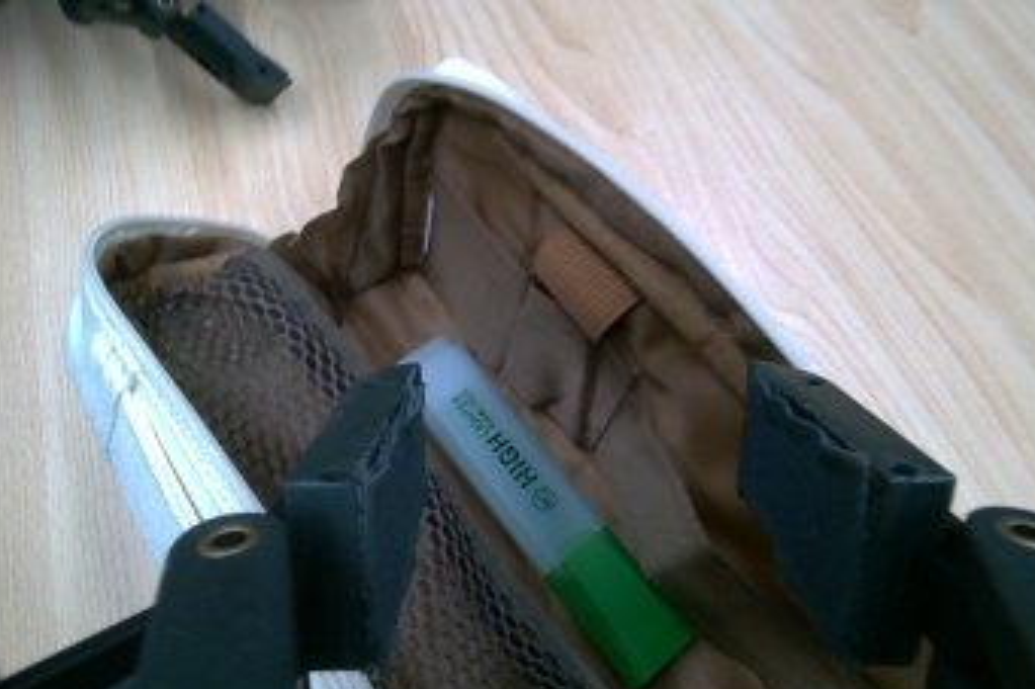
Prompt: Looking at the picture, what's the actual width of the highlighter?
Response: 2.3 centimetres

Prompt: How far is the highlighter from me, looking through this camera?
Options: 97.0 centimetres | 18.3 centimetres | 55.7 centimetres | 31.9 centimetres
Response: 18.3 centimetres

Prompt: need distance the highlighter at 629,617 to the pouch at 490,244
Options: 11.0 centimetres | 7.3 centimetres
Response: 11.0 centimetres

Prompt: Along whichever side is longest, how long is the highlighter?
Options: 4.9 centimetres | 11.9 centimetres | 7.6 centimetres | 18.6 centimetres
Response: 11.9 centimetres

